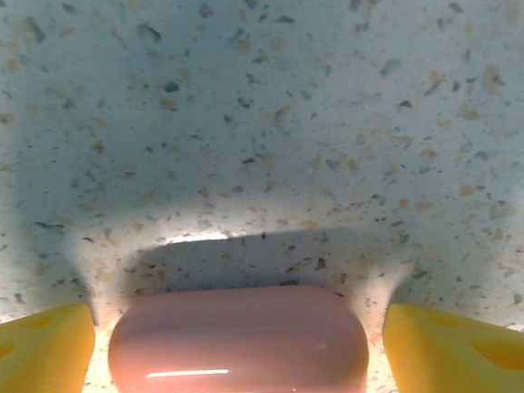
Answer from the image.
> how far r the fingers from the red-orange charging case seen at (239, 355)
17 millimeters
